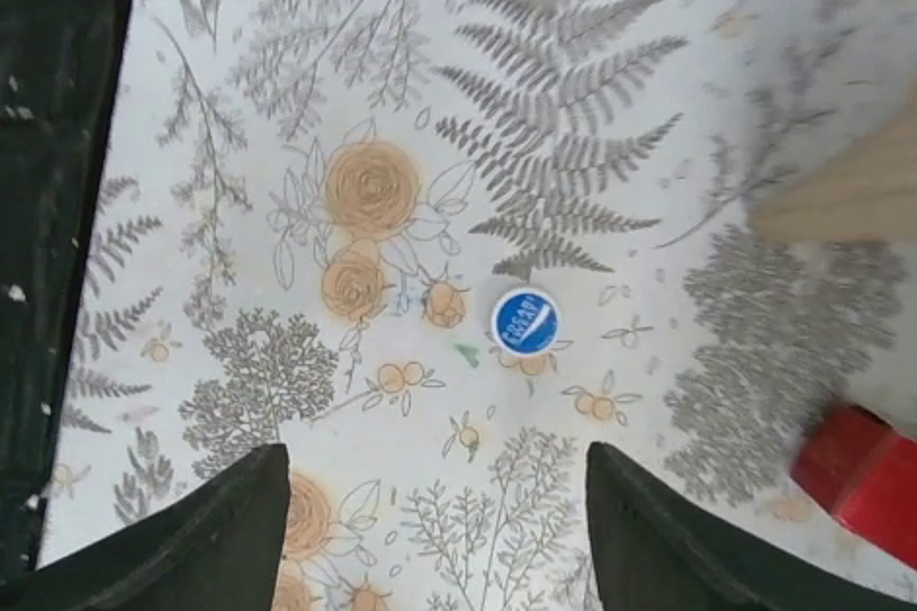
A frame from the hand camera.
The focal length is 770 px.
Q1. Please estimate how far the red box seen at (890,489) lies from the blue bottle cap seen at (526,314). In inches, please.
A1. Roughly 5.9 in.

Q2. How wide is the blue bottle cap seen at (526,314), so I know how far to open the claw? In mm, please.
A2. About 27 mm.

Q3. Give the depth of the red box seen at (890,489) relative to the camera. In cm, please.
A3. Maybe 27.7 cm.

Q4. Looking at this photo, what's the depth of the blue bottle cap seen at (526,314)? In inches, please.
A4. Somewhere near 12.1 in.

